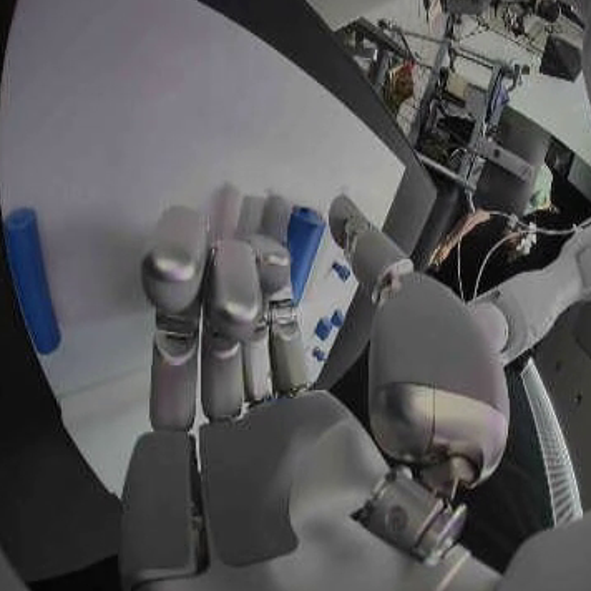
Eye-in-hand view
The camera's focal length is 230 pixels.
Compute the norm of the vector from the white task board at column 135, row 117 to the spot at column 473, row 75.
Around 308.0 centimetres.
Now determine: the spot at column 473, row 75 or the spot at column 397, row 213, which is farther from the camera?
Probably the spot at column 473, row 75.
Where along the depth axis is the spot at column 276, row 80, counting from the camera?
It's 9.9 centimetres away.
